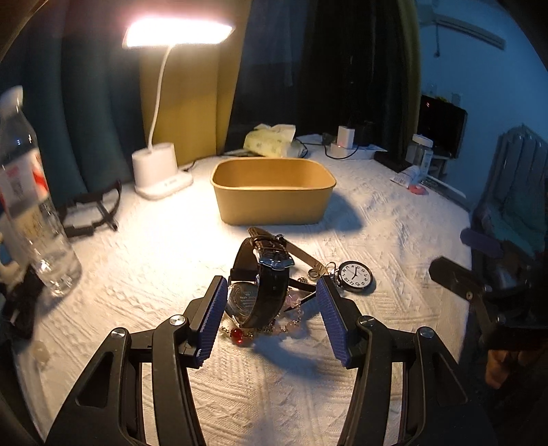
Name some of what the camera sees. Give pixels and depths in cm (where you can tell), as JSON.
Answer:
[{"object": "black-strap wristwatch", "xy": [269, 292], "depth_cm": 12.4}, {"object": "black folding stand", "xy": [92, 213], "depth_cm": 27.2}, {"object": "tan box", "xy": [272, 189], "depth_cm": 23.9}, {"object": "water bottle", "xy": [30, 213]}, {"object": "bead bracelet", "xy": [239, 336]}, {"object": "lit desk lamp", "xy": [158, 171], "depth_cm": 33.8}]

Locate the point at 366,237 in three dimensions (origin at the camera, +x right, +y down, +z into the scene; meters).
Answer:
(0.126, 0.018, 0.262)

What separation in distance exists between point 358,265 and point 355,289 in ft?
0.11

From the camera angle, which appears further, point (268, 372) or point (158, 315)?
point (158, 315)

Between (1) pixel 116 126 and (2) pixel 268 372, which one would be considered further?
(1) pixel 116 126

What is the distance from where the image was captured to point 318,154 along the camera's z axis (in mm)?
549

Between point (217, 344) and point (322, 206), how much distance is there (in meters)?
0.20

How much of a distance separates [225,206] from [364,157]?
46.9 cm

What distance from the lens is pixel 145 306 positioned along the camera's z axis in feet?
0.52

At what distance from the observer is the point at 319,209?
268 mm

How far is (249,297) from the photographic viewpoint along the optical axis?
0.16 meters

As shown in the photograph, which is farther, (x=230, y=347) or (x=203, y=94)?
(x=203, y=94)

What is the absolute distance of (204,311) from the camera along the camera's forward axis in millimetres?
82

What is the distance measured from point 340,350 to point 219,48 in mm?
506

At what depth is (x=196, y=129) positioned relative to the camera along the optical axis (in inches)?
16.61

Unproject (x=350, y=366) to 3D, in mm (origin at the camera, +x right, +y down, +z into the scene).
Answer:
(29, 52, 60)

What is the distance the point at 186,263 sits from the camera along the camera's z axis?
21.1 centimetres

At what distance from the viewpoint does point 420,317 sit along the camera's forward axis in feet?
0.52
